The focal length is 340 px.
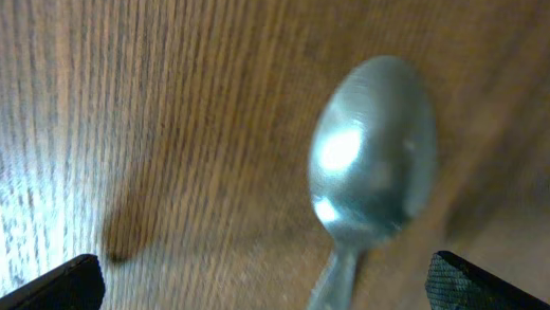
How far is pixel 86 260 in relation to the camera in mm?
88

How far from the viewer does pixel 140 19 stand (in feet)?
0.243

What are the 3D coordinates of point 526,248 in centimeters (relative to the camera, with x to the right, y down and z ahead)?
(8.1, 3.0, 11.1)

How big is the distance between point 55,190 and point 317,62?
0.248ft

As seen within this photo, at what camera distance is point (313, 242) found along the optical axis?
0.103 metres

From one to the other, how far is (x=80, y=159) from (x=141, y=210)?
0.80 inches

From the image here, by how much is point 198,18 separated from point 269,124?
30 mm

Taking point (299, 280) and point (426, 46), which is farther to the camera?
point (299, 280)

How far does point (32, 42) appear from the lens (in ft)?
0.243

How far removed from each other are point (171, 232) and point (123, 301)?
3.2 cm

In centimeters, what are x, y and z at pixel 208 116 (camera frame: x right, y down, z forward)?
(-1.6, -0.9, 8.5)

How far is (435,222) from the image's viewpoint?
10.4cm

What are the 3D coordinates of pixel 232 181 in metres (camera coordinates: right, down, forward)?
(-0.012, 0.007, 0.092)

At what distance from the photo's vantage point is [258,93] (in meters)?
0.084

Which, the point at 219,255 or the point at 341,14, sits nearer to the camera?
the point at 341,14

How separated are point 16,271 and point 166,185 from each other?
0.055 meters

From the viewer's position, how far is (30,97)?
79 millimetres

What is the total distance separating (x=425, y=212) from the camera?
0.102 meters

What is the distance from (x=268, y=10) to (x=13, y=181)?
78 mm

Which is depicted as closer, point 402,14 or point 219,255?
point 402,14

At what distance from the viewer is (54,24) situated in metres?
0.073
